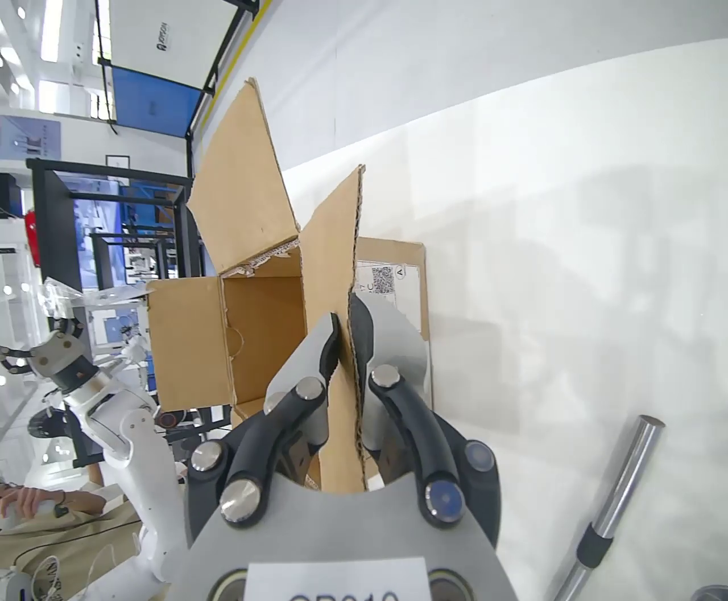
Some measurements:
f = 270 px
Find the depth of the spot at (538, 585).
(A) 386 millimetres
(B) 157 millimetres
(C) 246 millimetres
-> (C)
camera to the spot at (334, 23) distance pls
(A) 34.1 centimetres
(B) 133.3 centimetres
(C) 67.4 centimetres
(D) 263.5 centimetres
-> (B)
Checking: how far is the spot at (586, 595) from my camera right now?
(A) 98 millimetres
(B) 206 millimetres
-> (B)
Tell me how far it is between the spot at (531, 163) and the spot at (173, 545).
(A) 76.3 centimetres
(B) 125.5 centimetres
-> (A)
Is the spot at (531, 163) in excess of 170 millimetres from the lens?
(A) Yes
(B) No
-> (A)
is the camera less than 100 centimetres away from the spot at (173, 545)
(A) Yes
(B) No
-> (A)
